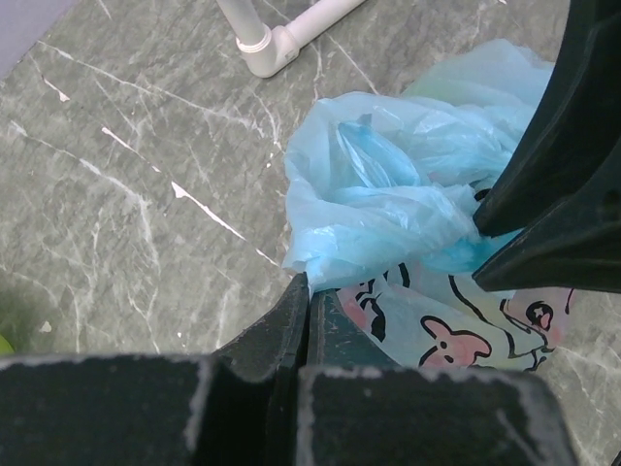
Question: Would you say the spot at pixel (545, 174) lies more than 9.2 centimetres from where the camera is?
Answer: yes

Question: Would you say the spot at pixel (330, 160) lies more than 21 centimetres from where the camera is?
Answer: no

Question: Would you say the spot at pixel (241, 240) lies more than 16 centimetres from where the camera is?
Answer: yes

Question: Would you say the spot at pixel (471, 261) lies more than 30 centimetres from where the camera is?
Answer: no

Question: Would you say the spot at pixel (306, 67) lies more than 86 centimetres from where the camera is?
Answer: no

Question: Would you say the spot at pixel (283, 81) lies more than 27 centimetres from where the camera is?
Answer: yes

